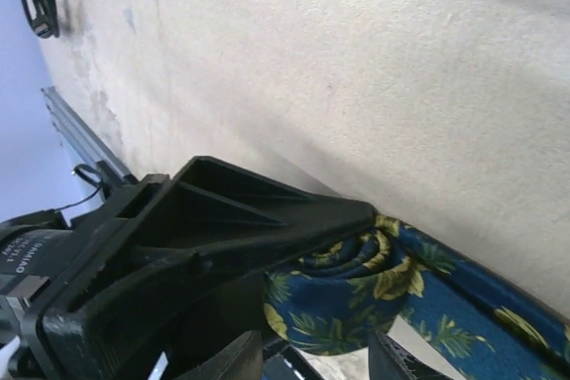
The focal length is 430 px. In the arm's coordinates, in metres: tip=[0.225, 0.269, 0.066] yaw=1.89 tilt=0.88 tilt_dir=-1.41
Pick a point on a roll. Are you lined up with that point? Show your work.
Roll: pixel (337, 287)
Spot straight below the gripper: (397, 277)
Offset right in the picture ~ -0.008 m
Offset up in the picture ~ 0.005 m (as if seen from straight overhead; perspective puts the point's pixel below the landing spot)
Picture right, in the arm's axes = (cos(yaw), sin(yaw)) = (cos(1.89), sin(1.89)) = (-0.314, 0.949)
Picture up, in the arm's axes = (-sin(yaw), cos(yaw)) = (-0.949, -0.314)
Move = offset right * picture right + offset up * picture up = -0.008 * (-0.314, 0.949) + 0.005 * (-0.949, -0.314) = (-0.002, -0.009) m
New position = tip + move = (0.225, 0.269) + (-0.002, -0.009) = (0.223, 0.260) m
Distance to move = sqrt((-0.002)**2 + (-0.009)**2) = 0.009 m
Lined up (within 0.02 m)? 0.009 < 0.02, so yes
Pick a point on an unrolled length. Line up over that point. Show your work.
Unrolled length: pixel (496, 326)
Spot straight below the gripper: (397, 277)
Offset right in the picture ~ 0.039 m
Offset up in the picture ~ -0.001 m
Picture right, in the arm's axes = (cos(yaw), sin(yaw)) = (cos(1.89), sin(1.89)) = (-0.314, 0.949)
Picture up, in the arm's axes = (-sin(yaw), cos(yaw)) = (-0.949, -0.314)
Move = offset right * picture right + offset up * picture up = 0.039 * (-0.314, 0.949) + (-0.001) * (-0.949, -0.314) = (-0.011, 0.037) m
New position = tip + move = (0.225, 0.269) + (-0.011, 0.037) = (0.214, 0.306) m
Distance to move = sqrt((-0.011)**2 + 0.037**2) = 0.039 m
Lined up before moving (within 0.02 m)? 0.039 >= 0.02, so no
